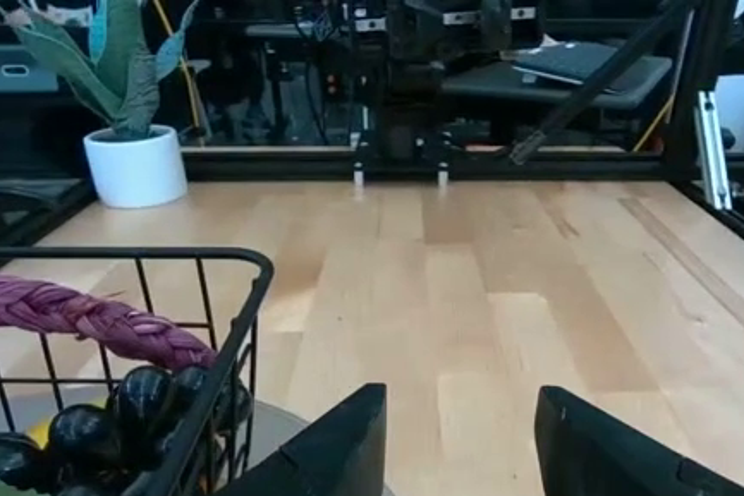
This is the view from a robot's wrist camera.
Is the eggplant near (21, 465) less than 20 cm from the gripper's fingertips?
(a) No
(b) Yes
b
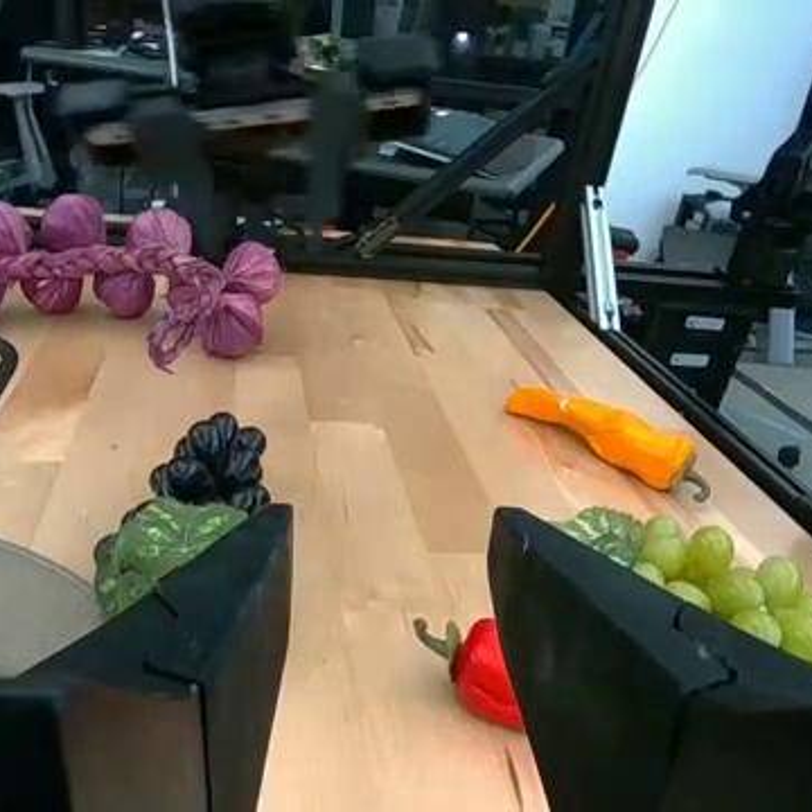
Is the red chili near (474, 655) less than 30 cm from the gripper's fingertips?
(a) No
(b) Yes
b
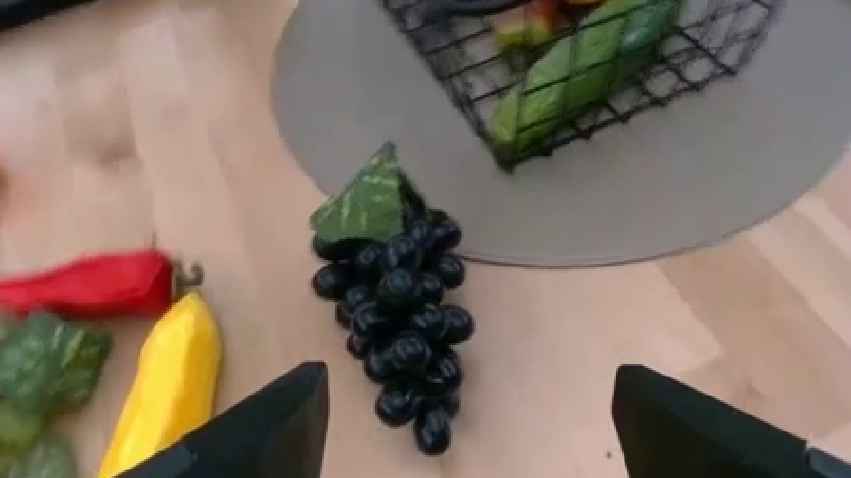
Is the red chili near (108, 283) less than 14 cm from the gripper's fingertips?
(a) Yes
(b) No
b
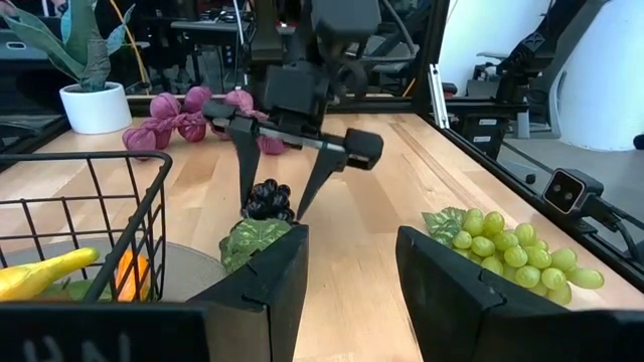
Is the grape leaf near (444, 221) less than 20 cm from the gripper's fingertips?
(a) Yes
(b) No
b
